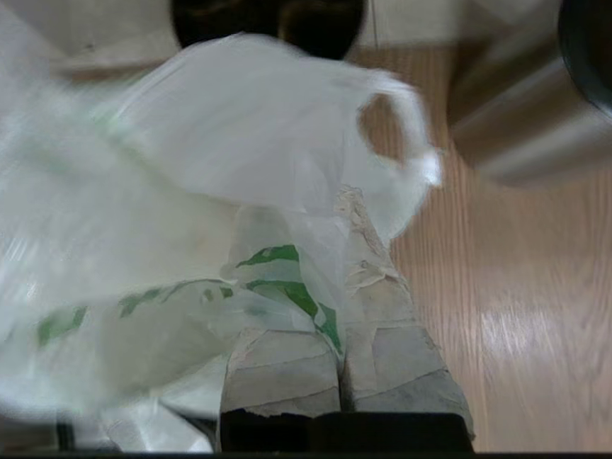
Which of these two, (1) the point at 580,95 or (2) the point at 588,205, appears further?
(2) the point at 588,205

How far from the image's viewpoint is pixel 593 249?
0.75 metres

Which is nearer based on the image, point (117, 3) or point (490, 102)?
point (490, 102)

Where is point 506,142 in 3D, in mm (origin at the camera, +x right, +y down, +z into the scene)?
(266, -116, 624)

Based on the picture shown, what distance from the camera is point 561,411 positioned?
73.3 centimetres

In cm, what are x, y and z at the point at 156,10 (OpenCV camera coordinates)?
(-25.0, -36.6, 74.3)

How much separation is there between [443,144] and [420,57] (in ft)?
0.49

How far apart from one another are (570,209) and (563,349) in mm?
221

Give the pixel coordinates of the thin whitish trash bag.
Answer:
(163,207)

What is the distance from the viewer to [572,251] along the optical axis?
2.454 ft

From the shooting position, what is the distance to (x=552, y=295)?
0.74m

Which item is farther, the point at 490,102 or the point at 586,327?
the point at 586,327

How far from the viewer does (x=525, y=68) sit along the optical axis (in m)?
0.53

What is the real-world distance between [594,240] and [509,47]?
0.37m

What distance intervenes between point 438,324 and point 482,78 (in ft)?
1.21

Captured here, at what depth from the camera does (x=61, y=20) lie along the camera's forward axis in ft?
2.41

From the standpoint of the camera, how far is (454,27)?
76.1cm

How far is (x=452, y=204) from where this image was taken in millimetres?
746
